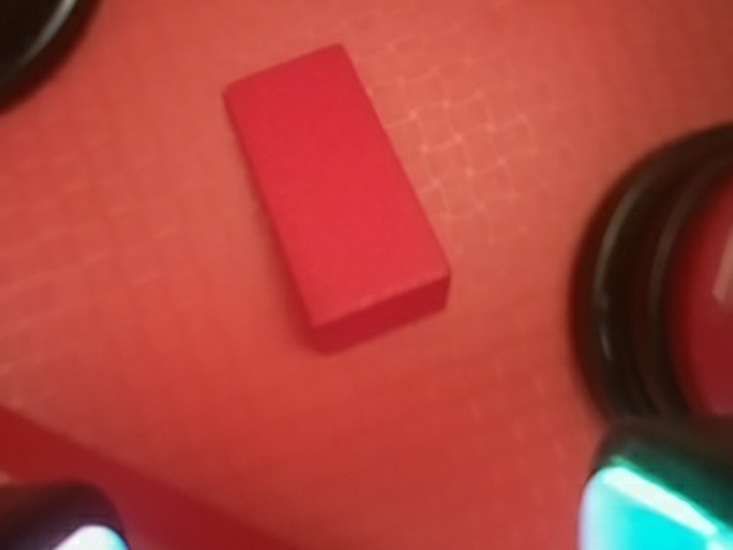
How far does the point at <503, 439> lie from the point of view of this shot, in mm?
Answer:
146 mm
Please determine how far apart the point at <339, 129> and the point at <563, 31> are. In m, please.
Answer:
0.06 m
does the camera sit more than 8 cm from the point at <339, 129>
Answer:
yes
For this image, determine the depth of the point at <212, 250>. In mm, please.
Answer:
140 mm
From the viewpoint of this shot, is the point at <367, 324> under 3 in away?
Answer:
no
